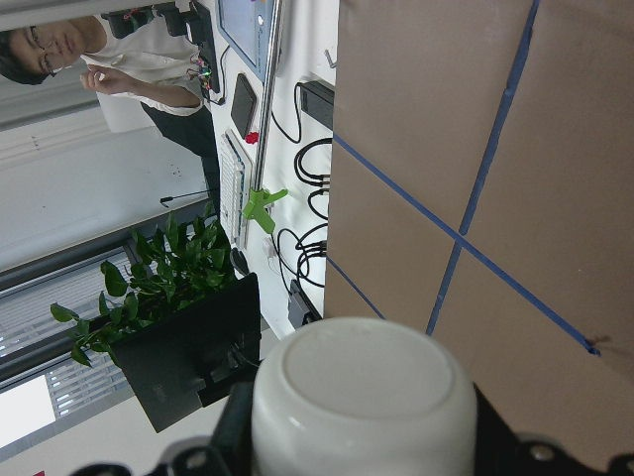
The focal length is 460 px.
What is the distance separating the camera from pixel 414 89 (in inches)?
18.20

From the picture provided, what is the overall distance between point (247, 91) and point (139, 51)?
57.3 centimetres

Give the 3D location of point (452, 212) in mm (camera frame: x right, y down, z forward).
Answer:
(140, -27, 483)

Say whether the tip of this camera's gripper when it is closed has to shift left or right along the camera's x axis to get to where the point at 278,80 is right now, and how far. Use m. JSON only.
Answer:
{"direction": "left", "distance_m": 0.086}

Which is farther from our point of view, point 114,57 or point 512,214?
point 114,57

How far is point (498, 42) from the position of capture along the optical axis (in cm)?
36.4

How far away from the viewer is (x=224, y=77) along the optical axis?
108.0 cm

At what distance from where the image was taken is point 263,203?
3.159 feet

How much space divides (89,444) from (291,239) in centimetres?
192.6

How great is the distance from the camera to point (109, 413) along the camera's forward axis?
7.926ft

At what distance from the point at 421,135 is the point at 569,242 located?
17.9cm

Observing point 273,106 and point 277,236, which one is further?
point 277,236

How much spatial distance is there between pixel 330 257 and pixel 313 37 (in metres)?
0.350

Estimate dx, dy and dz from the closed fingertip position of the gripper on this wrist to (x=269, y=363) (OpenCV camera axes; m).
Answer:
(-0.025, -0.025, -0.040)

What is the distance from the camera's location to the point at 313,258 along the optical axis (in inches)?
38.18

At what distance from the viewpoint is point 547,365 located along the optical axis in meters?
0.451

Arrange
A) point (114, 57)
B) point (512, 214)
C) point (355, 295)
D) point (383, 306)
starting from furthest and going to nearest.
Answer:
point (114, 57), point (355, 295), point (383, 306), point (512, 214)

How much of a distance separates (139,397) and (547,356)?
0.867m

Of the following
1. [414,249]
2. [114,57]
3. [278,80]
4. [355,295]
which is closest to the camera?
[414,249]

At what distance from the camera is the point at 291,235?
3.556 ft

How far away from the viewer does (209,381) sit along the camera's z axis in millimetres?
1121

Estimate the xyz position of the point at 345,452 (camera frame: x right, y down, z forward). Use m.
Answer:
(0.006, 0.045, 0.098)

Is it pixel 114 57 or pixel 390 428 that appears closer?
pixel 390 428

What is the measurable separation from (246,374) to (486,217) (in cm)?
84.6

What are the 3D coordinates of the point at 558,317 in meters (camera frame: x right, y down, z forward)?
(0.216, 0.072, 0.416)

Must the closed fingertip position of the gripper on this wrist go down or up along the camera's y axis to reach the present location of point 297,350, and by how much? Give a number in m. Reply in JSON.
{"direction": "up", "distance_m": 0.028}

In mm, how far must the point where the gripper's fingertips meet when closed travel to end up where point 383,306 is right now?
537
